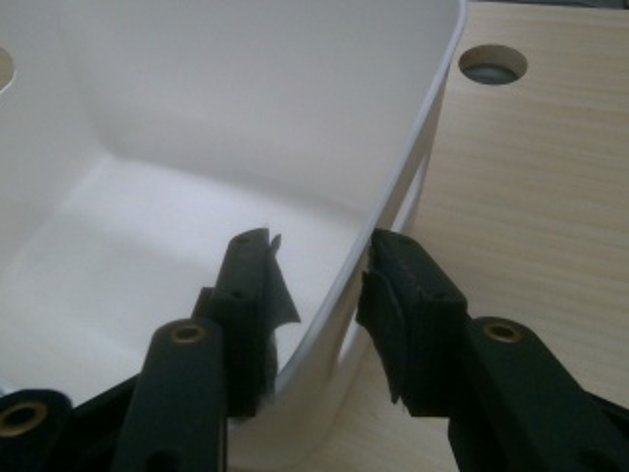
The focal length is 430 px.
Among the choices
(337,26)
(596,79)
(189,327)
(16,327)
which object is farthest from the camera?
(596,79)

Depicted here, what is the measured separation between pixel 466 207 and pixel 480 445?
0.218m

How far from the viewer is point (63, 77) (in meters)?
0.269

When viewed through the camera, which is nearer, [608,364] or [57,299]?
[608,364]

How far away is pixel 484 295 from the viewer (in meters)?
0.238

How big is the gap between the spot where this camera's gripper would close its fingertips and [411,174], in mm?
53

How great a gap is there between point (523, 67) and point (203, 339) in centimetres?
34.8

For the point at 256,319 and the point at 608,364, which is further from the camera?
the point at 608,364

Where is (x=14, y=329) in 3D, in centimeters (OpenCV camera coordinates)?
(-17.9, 5.6, 23.9)

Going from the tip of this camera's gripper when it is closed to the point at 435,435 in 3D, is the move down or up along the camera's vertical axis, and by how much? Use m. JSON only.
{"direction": "down", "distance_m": 0.085}

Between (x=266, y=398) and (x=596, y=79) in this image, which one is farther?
(x=596, y=79)

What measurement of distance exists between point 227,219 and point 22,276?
0.139 meters

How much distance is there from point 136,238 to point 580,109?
1.020ft

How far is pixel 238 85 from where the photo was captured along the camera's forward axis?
25.7cm

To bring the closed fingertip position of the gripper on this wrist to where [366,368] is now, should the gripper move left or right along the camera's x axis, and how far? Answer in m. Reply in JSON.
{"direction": "right", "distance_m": 0.027}

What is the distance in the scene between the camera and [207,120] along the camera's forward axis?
28.1cm

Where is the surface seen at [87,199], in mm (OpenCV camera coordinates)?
(-163, -26, 293)

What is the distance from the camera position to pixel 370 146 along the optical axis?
24.5 centimetres

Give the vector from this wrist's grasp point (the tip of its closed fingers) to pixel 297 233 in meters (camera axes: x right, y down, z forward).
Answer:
(-0.011, -0.010, 0.155)

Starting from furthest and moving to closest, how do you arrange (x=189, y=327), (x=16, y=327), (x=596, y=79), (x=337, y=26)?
(x=596, y=79) → (x=16, y=327) → (x=337, y=26) → (x=189, y=327)

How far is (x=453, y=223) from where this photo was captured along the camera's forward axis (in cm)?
26.4

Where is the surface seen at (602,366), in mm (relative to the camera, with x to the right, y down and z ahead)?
(138, 63, 215)

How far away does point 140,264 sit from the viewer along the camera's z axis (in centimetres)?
26.4

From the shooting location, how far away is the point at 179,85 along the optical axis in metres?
0.272

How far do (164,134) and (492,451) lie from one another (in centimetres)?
28.6

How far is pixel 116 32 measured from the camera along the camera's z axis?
0.862ft

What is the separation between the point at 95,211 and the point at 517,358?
29.0 centimetres
